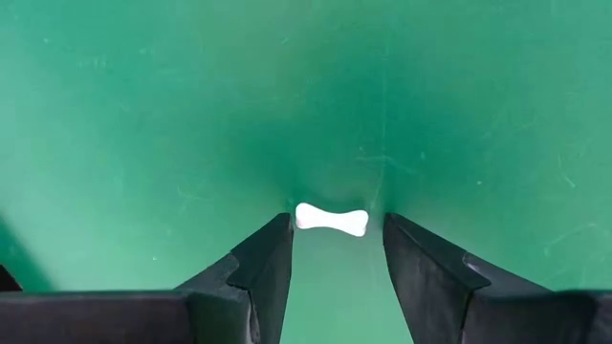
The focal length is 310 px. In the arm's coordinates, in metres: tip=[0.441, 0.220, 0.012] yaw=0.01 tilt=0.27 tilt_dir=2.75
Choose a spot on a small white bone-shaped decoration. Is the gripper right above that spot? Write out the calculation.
Small white bone-shaped decoration: at (333, 220)
Spot straight below the gripper: (337, 229)
Error right in the picture ~ -0.001 m
Error up in the picture ~ 0.004 m
Picture right, in the arm's axes = (cos(yaw), sin(yaw)) = (cos(0.01), sin(0.01)) = (1.000, 0.010)
Picture up, in the arm's axes = (-sin(yaw), cos(yaw)) = (-0.010, 1.000)
Move = error right * picture right + error up * picture up = -0.001 * (1.000, 0.010) + 0.004 * (-0.010, 1.000) = (-0.001, 0.004) m
Target = tip + move = (0.441, 0.220) + (-0.001, 0.004) = (0.440, 0.224) m
Length of the move = sqrt((-0.001)**2 + 0.004**2) = 0.004 m
Lined up (within 0.02 m)? 0.004 < 0.02, so yes
